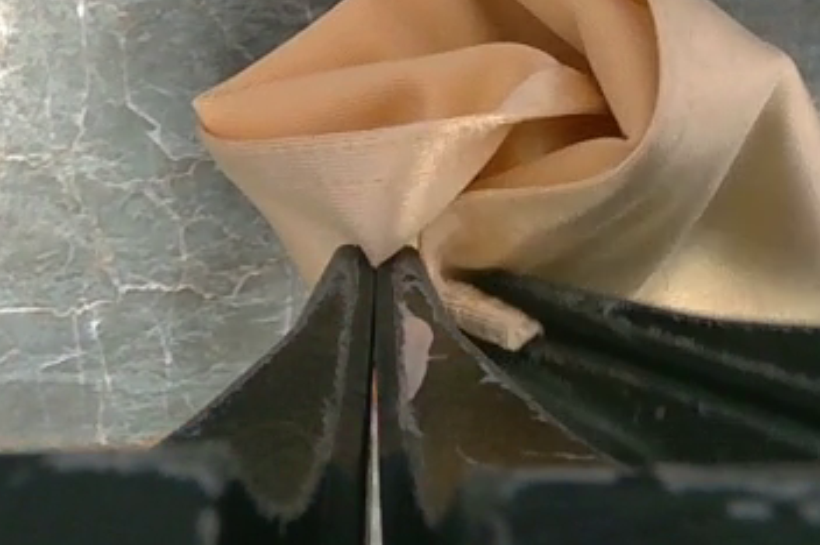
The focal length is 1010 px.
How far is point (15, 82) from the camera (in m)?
0.159
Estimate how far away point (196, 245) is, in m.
0.172
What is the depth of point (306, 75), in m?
0.151
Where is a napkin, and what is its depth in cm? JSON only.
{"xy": [520, 117], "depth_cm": 13.9}
